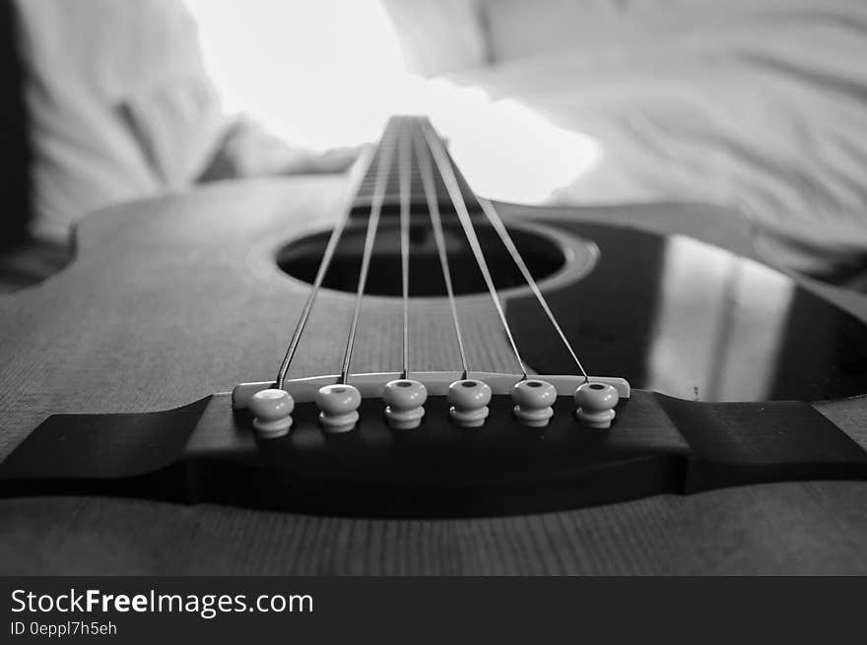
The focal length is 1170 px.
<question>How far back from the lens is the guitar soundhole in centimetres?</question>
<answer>40.5</answer>
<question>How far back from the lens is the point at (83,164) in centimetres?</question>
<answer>56.7</answer>
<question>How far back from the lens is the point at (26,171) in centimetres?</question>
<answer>54.9</answer>
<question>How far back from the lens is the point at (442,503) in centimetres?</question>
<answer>24.5</answer>
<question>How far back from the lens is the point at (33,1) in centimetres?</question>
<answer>53.5</answer>
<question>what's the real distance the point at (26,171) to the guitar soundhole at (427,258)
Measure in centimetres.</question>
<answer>24.3</answer>
